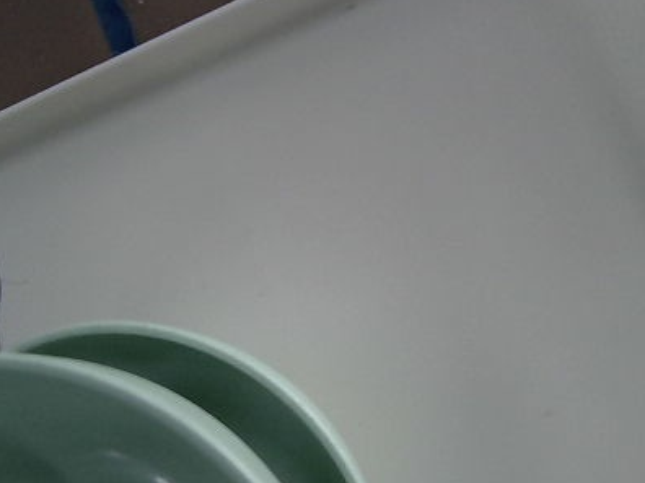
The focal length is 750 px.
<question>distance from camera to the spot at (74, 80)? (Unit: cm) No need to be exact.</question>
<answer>Around 24 centimetres.</answer>
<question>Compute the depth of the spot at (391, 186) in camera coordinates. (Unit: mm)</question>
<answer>It's about 229 millimetres away.</answer>
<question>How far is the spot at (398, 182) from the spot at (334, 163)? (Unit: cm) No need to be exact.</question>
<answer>Approximately 2 centimetres.</answer>
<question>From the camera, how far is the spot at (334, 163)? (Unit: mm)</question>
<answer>The camera is 232 millimetres from the spot at (334, 163).</answer>
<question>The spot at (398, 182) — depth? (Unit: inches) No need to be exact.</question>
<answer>I'd say 9 inches.</answer>
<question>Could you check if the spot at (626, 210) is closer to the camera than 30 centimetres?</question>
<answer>Yes</answer>
